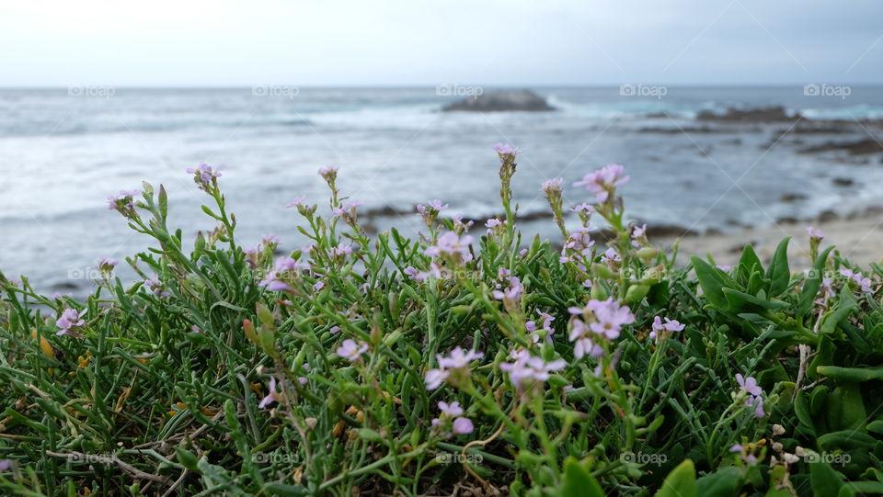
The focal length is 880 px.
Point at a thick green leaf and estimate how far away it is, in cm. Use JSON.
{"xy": [779, 269], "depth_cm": 51.3}
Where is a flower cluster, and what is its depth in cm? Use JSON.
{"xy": [597, 325], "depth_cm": 35.1}
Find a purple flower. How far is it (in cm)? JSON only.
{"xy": [530, 369], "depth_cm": 34.6}
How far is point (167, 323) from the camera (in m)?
0.52
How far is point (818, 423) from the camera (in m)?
0.47
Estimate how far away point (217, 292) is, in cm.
49.5
